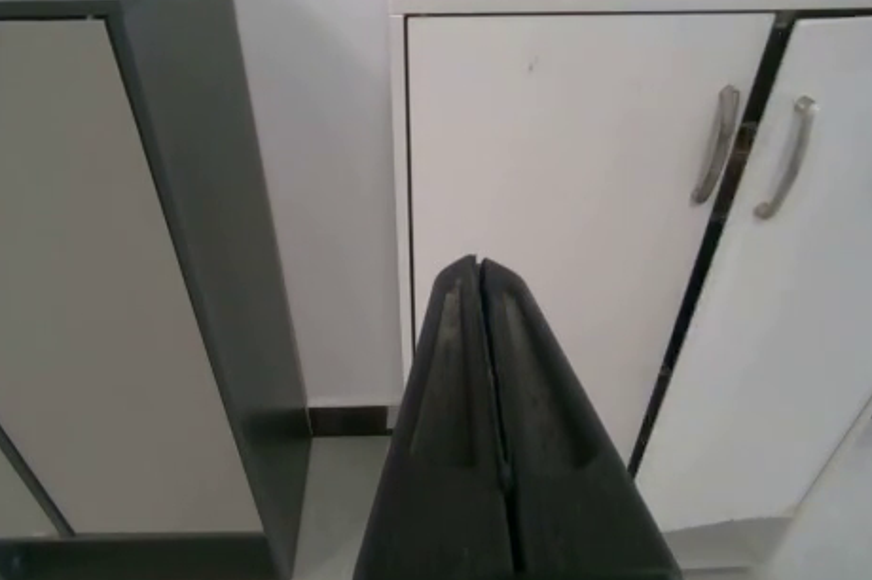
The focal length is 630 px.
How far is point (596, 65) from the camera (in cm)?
40.9
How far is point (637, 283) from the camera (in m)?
0.532
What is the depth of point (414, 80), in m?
0.408
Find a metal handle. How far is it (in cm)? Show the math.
Location: (726, 99)
Opposite edges: (703, 202), (734, 88)
Size in the image = √((734 − 703)² + (202 − 88)²) = 118 px
True size ≈ 8.5 cm
Depth = focal length × true size ÷ size in the image = 630 × 8.5 ÷ 118 = 45.4 cm
